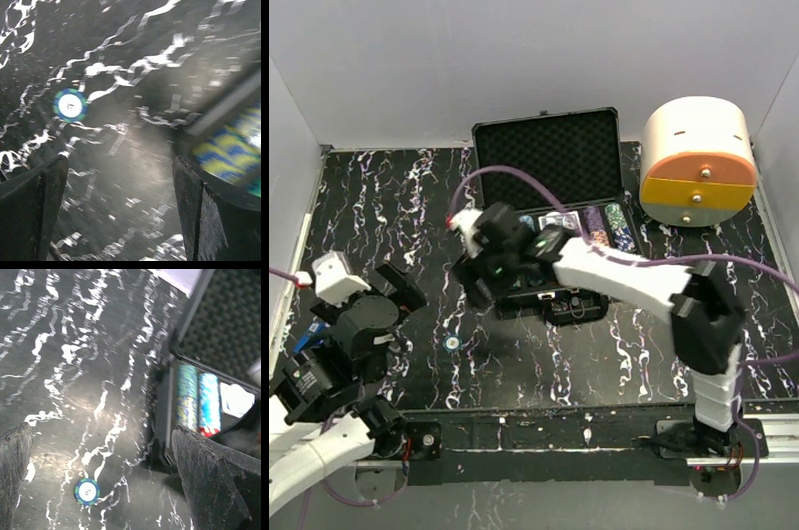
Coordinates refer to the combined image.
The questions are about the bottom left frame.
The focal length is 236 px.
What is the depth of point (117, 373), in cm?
45.8
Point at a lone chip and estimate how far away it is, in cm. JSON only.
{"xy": [87, 491], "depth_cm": 36.0}
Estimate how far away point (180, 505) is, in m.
0.411
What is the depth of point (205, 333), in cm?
47.8
